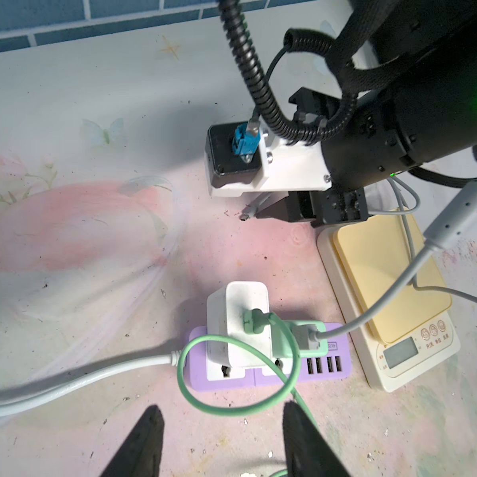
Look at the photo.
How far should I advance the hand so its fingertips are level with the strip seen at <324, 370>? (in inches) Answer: 4.5
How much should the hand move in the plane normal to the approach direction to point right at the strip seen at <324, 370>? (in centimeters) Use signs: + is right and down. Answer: +9.5, +11.2
